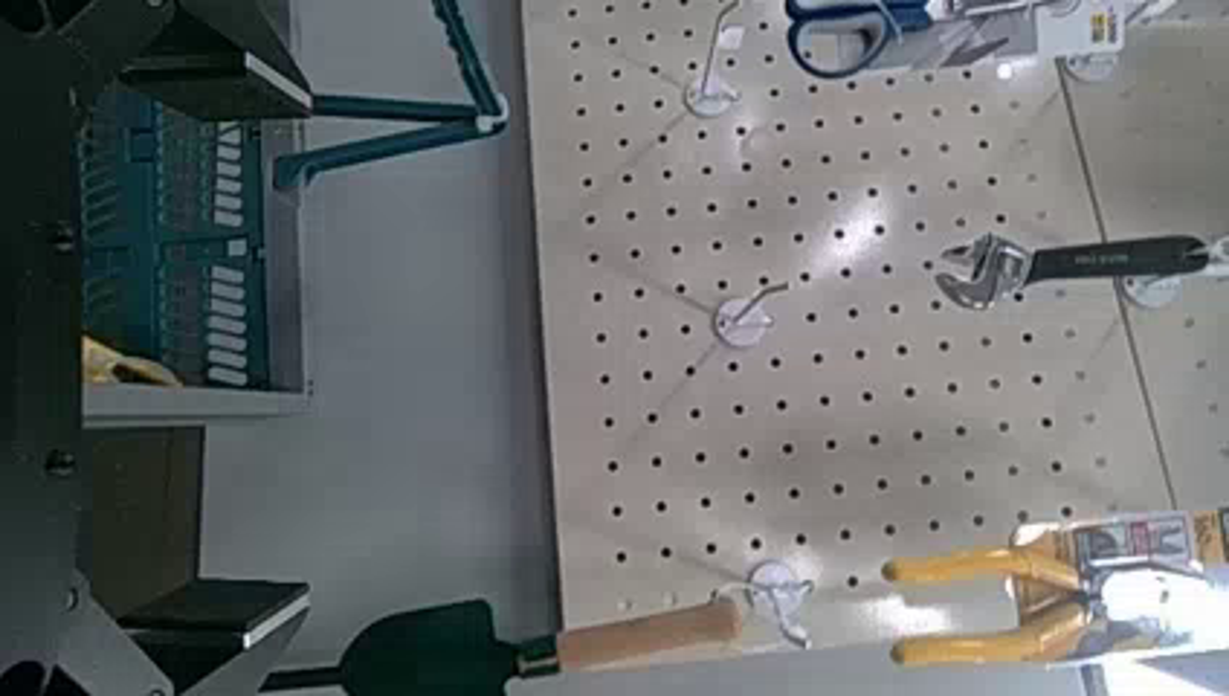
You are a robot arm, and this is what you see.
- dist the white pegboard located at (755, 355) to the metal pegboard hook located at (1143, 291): 270 millimeters.
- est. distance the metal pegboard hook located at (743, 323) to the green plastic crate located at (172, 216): 339 millimeters.
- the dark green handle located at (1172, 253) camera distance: 340 millimeters.
